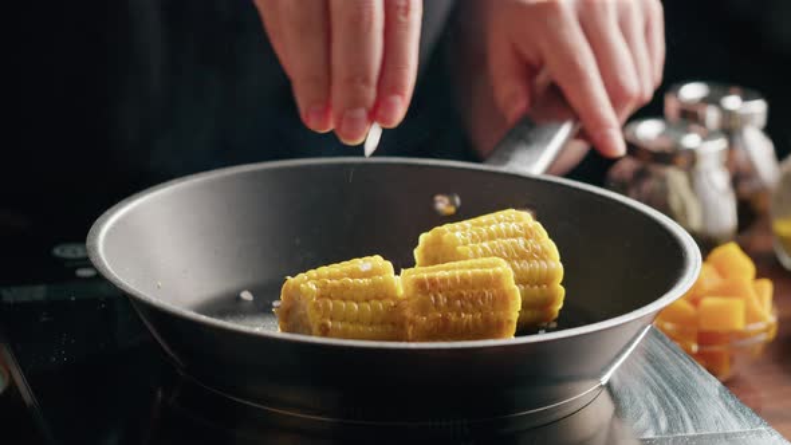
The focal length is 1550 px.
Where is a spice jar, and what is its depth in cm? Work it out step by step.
Pixel: (739, 134)
Edges: (700, 82), (767, 213)
Apparent size = √((767 − 700)² + (213 − 82)²) = 147 px
Actual size ≈ 8.9 cm
Distance from the camera = focal length × actual size / apparent size = 1550 × 8.9 / 147 = 93.8 cm
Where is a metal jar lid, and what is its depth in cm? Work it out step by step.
Pixel: (716, 105)
Edges: (665, 99), (767, 111)
Apparent size = √((767 − 665)² + (111 − 99)²) = 103 px
Actual size ≈ 6.3 cm
Distance from the camera = focal length × actual size / apparent size = 1550 × 6.3 / 103 = 94.8 cm
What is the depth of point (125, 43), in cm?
93.2
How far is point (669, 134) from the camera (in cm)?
88.5
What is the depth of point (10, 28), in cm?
91.2
